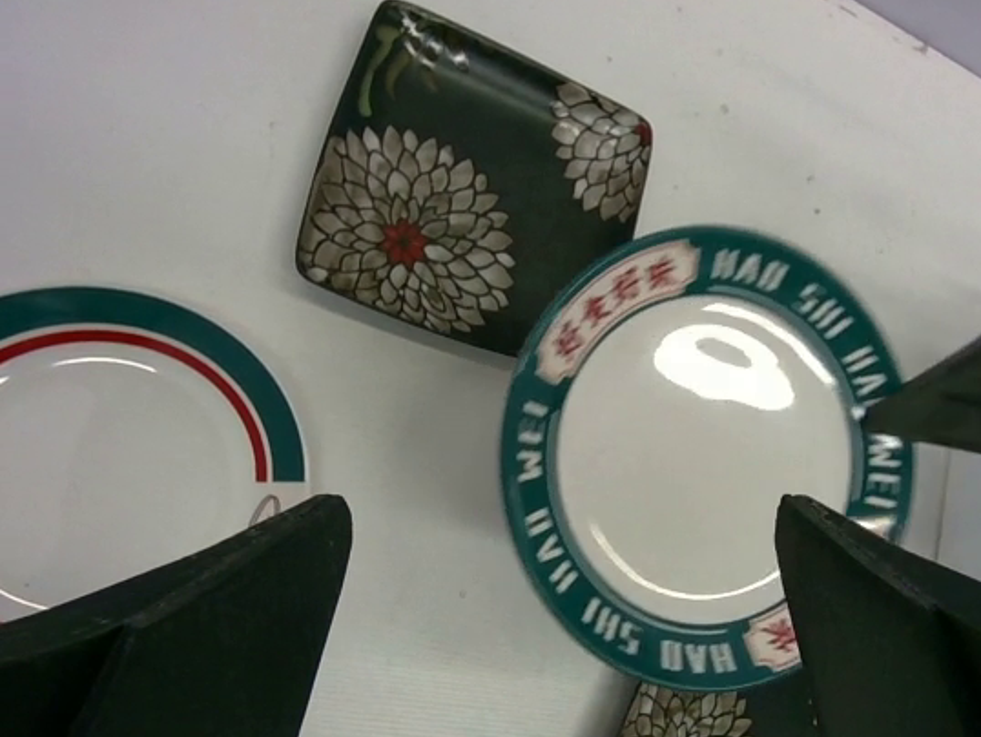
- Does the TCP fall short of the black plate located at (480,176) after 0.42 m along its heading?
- No
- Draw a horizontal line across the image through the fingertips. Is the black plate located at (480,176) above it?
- Yes
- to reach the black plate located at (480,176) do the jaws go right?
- No
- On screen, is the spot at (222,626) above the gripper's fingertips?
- No
